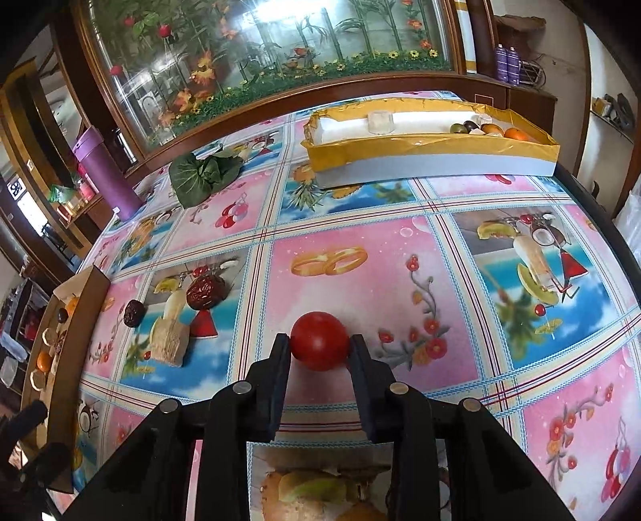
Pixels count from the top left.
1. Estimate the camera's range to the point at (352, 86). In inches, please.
33.8 inches
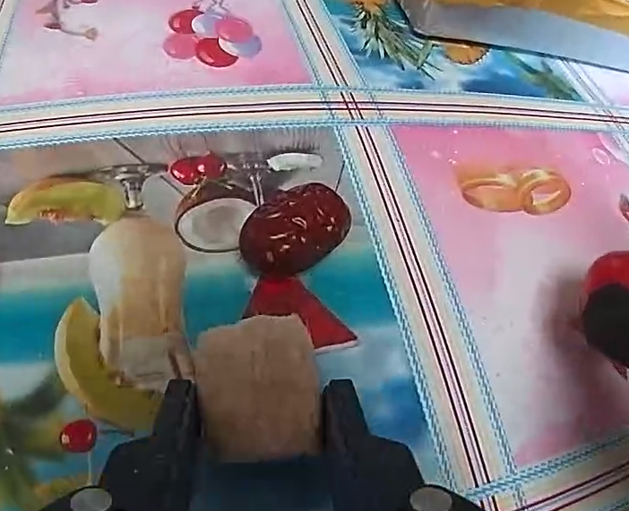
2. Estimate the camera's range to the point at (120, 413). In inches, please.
4.9 inches
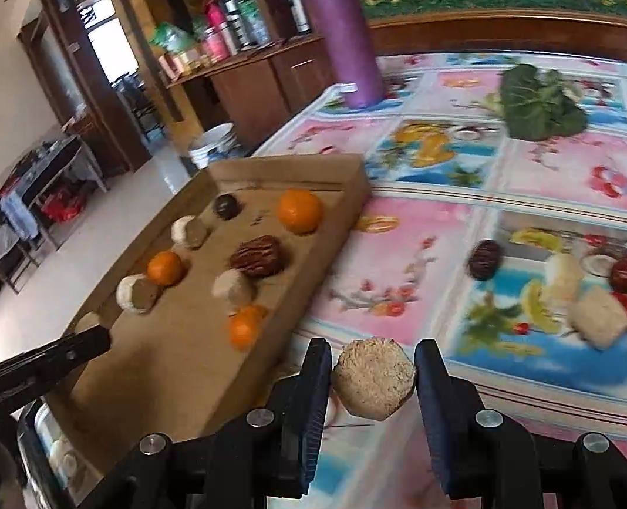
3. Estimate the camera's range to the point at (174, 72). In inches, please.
68.9 inches
